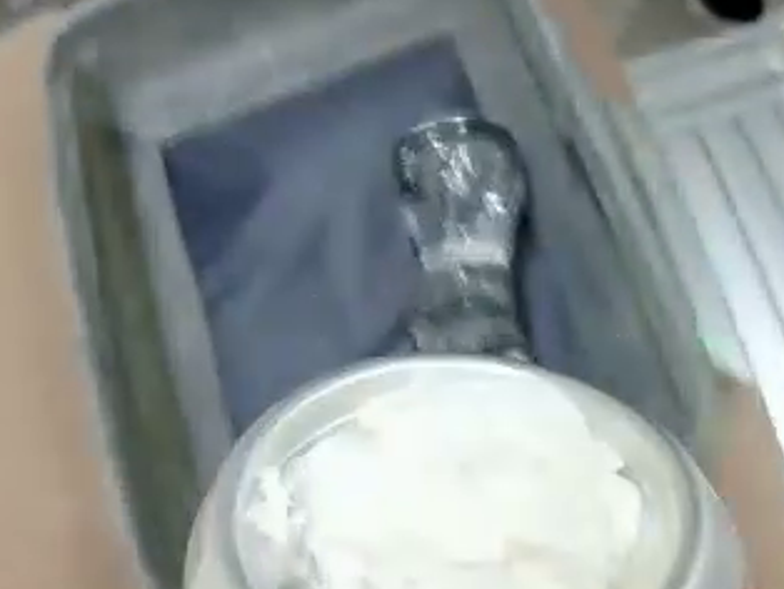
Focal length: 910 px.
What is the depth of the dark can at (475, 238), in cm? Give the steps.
True size ≈ 4.6 cm
Opposite edges: (410, 240), (517, 237)
Size in pixels = sqrt((517 - 410)^2 + (240 - 237)^2) = 107 px
Depth = focal length * true size / size in pixels = 910 * 4.6 / 107 = 39.1 cm
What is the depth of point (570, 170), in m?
0.407
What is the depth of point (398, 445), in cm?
10.0
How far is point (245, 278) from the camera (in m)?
0.428
